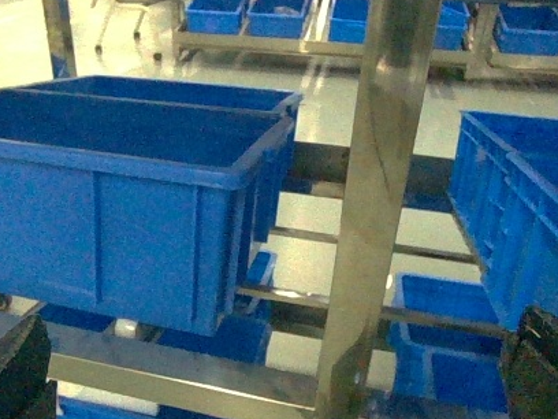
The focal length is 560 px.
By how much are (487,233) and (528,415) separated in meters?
0.714

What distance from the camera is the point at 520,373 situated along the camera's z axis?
9.9 cm

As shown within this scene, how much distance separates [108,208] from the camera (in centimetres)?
51.0

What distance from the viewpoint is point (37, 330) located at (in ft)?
0.306

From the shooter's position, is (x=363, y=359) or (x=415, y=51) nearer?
(x=415, y=51)

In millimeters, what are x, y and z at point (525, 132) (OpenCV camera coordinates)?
(471, -149, 1102)

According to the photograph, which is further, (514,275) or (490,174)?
(490,174)

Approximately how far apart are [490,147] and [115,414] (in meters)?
0.651

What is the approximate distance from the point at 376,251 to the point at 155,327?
28.1 cm

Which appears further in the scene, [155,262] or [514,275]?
[514,275]

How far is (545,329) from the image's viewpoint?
3.64 inches

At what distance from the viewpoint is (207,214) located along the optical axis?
1.627ft

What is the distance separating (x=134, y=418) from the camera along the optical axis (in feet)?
2.473

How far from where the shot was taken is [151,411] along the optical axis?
0.772 m

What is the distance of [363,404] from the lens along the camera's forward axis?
0.468 metres

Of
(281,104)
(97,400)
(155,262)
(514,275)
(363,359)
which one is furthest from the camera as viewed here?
(281,104)

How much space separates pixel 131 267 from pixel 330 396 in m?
0.219

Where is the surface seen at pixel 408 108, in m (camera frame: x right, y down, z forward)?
(0.077, -0.061, 0.341)

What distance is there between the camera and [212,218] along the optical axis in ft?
1.628

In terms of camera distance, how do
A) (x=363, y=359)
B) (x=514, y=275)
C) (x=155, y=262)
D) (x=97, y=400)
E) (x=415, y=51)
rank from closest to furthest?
1. (x=415, y=51)
2. (x=363, y=359)
3. (x=155, y=262)
4. (x=514, y=275)
5. (x=97, y=400)

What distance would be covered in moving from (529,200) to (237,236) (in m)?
0.300

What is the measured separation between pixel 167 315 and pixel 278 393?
0.133m

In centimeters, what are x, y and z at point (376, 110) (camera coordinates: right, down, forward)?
(5.9, -6.1, 34.4)
